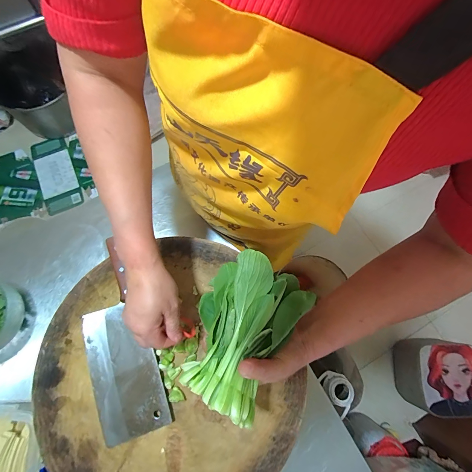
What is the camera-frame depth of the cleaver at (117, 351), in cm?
40.7
